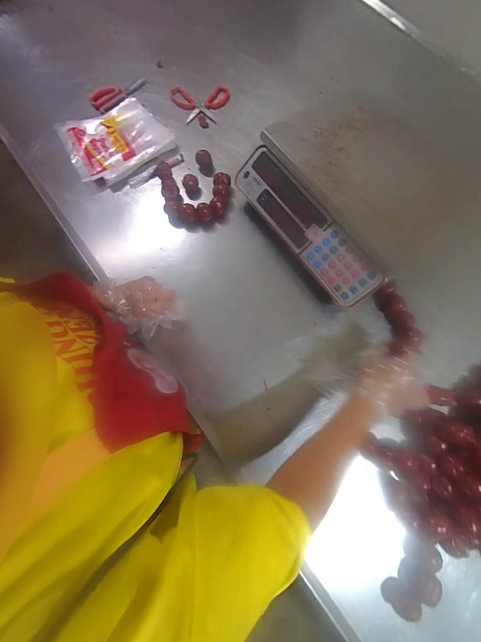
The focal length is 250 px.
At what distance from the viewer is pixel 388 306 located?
0.49 meters

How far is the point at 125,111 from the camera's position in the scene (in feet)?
1.94

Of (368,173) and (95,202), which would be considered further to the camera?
(95,202)

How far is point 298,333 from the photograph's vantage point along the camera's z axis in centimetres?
47.9

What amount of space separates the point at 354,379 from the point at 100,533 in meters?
0.35

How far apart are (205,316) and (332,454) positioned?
329 millimetres

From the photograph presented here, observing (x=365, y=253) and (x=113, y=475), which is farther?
(x=365, y=253)

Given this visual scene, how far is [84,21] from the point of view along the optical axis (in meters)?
0.69

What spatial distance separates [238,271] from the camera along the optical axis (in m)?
0.53

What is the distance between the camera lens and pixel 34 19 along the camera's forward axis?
2.340 feet

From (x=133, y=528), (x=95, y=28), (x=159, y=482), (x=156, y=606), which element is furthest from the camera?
(x=95, y=28)

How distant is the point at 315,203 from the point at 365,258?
136mm

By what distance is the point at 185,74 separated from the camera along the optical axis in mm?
661

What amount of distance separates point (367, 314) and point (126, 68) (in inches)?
35.44

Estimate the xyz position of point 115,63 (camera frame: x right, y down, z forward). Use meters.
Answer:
(-0.343, -0.704, 0.681)

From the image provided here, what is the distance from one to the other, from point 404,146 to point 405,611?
73.8 centimetres

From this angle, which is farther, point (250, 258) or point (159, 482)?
point (250, 258)

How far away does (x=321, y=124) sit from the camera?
474 mm

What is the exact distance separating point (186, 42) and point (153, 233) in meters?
0.66

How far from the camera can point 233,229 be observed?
1.781 ft

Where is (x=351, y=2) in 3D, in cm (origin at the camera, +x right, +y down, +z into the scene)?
(35.8, -102.4, 80.0)

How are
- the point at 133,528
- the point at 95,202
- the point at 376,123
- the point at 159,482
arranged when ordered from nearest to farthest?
the point at 133,528
the point at 159,482
the point at 376,123
the point at 95,202

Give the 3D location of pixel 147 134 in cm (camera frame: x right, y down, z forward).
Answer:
(-21.6, -43.3, 57.7)
